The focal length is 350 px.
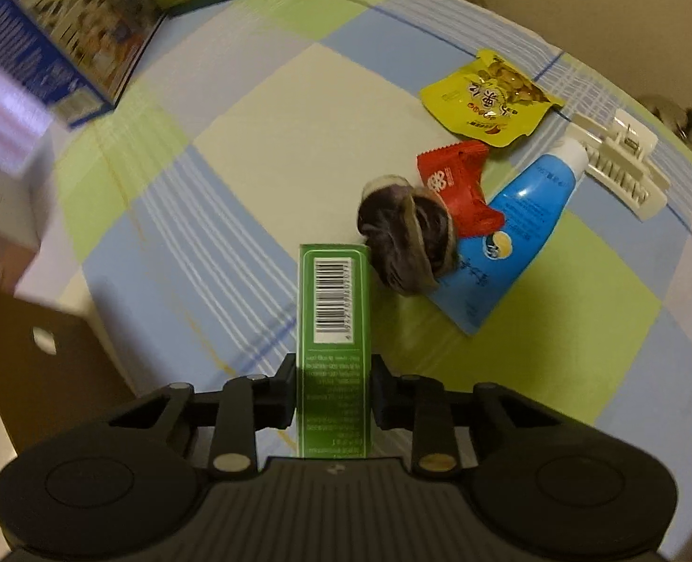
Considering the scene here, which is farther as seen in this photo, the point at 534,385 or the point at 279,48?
the point at 279,48

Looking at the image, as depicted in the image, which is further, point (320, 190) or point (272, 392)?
point (320, 190)

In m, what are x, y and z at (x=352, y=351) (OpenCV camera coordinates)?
(0.002, 0.026, 0.130)

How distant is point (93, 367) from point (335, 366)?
17.1 cm

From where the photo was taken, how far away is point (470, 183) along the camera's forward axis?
0.17 m

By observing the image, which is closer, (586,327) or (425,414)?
(425,414)

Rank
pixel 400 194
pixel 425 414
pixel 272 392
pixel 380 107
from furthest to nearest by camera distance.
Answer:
pixel 380 107 → pixel 400 194 → pixel 272 392 → pixel 425 414

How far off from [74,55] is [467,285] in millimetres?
397

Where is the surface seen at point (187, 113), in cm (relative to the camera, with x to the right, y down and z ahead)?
(-13.7, -14.6, 25.9)

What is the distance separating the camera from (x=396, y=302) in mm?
191

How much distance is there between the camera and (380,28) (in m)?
0.25

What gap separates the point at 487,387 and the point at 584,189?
0.17 meters

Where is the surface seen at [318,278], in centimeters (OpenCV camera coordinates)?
(-1.1, -0.1, 13.8)

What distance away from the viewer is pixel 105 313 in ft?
0.72

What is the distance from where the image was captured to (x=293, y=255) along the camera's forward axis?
20.8cm

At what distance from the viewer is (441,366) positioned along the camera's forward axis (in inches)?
6.99

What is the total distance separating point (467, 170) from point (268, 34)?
244 millimetres

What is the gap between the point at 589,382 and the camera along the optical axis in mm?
157

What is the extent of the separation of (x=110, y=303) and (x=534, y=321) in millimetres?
285

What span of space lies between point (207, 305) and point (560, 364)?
21.2 cm

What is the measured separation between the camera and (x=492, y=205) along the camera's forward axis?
186 mm

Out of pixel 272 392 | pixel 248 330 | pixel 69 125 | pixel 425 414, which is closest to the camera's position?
pixel 425 414

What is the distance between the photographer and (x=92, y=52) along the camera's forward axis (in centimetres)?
22.9
